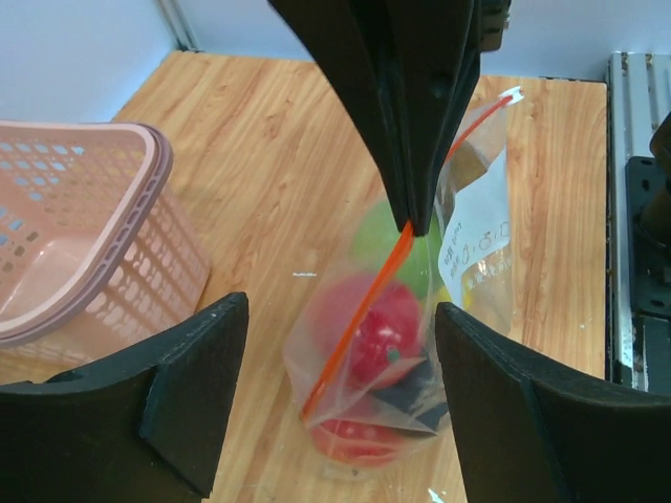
Estimate the real-world distance between the point at (302, 66) and the point at (13, 134). [millimeters]
=> 418 mm
From the camera's viewpoint, is the point at (89, 378) closer in than the point at (428, 33)?
=> Yes
Is the point at (88, 233) farther from the camera than the point at (13, 134)?
=> Yes
